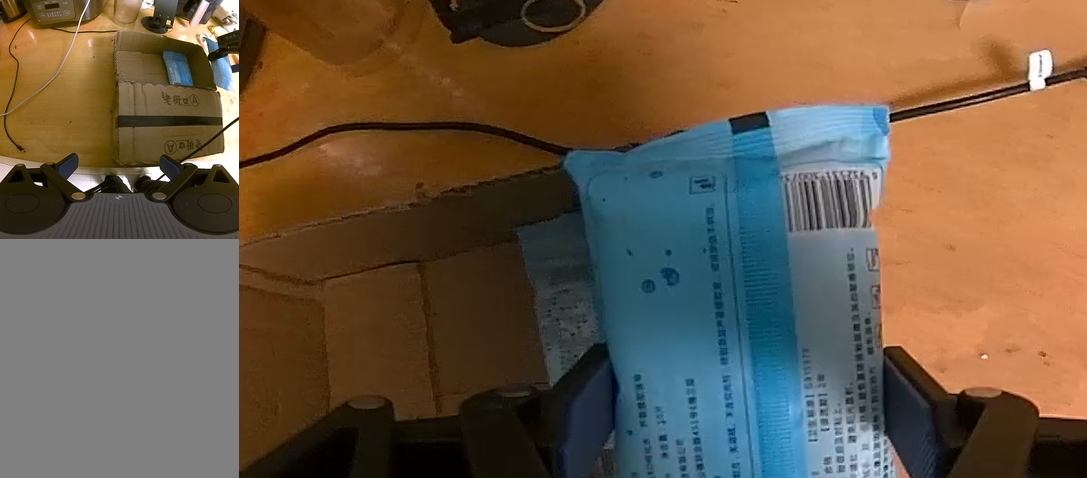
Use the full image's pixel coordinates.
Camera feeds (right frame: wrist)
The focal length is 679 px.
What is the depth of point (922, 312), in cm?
26.6
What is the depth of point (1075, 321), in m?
0.26
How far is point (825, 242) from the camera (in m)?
0.13
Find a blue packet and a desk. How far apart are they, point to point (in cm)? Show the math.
Blue packet: at (749, 313), depth ≈ 12.9 cm
Desk: at (1068, 221), depth ≈ 26.7 cm
Gap in the image plane ≈ 13.9 cm
Depth gap = 26.7 - 12.9 = 13.8 cm
Distance = √(gap in the image plane² + depth gap²) = √(13.9² + 13.8²) = 19.6 cm
